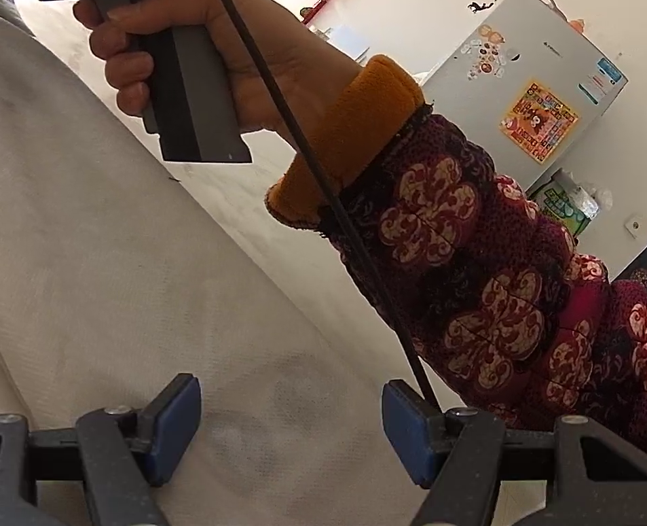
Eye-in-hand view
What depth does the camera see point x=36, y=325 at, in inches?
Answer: 5 inches
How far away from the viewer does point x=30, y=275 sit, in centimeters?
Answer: 14 centimeters
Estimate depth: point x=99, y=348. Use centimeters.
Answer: 14 centimeters
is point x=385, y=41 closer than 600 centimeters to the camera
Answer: Yes
